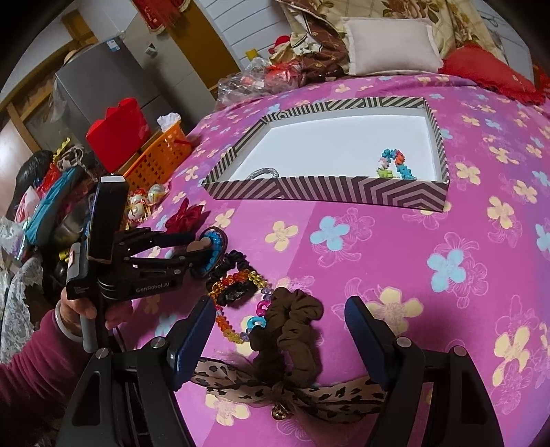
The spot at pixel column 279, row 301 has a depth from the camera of 6.4 in.
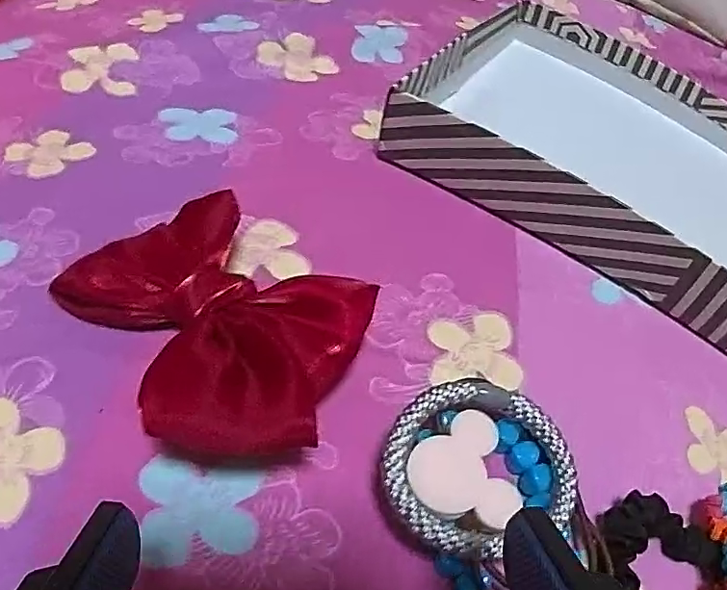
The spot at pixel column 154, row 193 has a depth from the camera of 9.2 in.
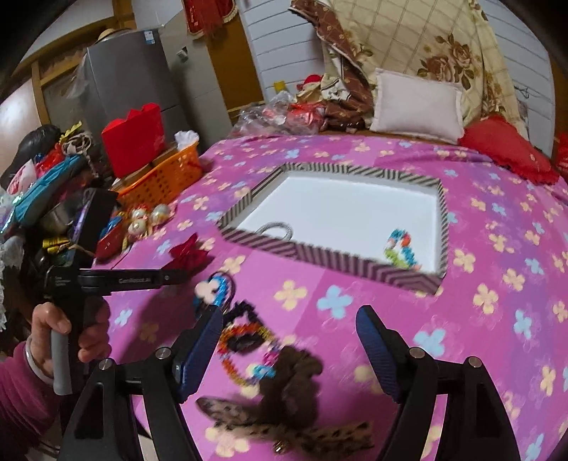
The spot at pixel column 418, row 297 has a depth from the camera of 8.2 in.
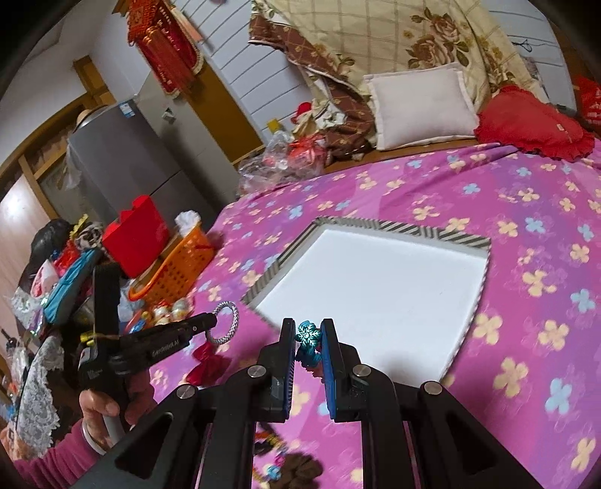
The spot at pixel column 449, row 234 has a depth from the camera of 10.4 in.
